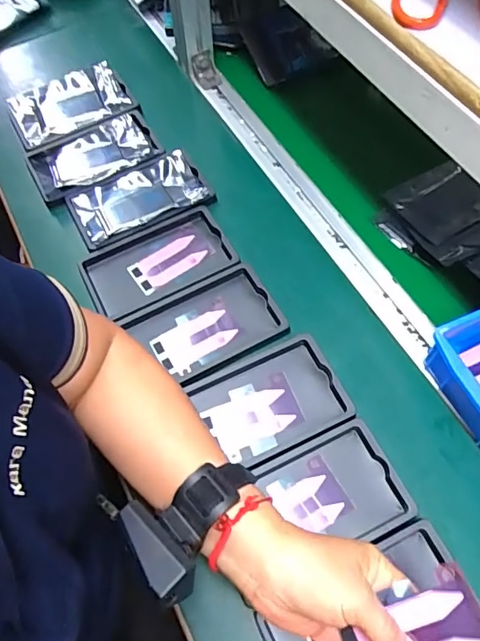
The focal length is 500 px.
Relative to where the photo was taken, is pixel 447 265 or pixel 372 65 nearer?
pixel 372 65

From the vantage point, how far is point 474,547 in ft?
1.373

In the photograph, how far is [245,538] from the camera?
0.329m

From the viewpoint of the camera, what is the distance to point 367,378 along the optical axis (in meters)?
0.487

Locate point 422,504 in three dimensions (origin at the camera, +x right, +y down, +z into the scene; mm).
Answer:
(159, 161, 440)

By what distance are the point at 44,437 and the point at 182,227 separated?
336mm

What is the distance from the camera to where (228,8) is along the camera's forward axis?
2.450 feet

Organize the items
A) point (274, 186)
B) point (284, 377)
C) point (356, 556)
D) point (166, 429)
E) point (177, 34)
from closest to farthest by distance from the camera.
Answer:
point (356, 556)
point (166, 429)
point (284, 377)
point (274, 186)
point (177, 34)

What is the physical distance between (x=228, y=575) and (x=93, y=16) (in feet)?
2.763

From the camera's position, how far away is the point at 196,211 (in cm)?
56.4

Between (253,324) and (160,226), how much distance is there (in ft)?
0.531

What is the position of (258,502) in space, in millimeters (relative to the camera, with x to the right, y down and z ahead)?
(13, 125, 342)

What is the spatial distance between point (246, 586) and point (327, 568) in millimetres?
58

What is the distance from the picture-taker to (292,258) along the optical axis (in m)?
0.569

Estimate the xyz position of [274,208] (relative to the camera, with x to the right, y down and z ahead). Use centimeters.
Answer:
(4.1, -13.6, 60.3)

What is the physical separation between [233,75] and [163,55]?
112 mm

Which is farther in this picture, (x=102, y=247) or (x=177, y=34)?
(x=177, y=34)

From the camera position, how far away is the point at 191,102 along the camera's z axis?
705 mm

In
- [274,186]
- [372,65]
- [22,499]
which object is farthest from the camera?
[274,186]

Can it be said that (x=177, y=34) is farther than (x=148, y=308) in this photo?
Yes

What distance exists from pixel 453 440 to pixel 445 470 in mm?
28

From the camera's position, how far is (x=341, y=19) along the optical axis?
1.344 feet

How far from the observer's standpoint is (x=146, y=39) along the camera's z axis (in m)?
0.755
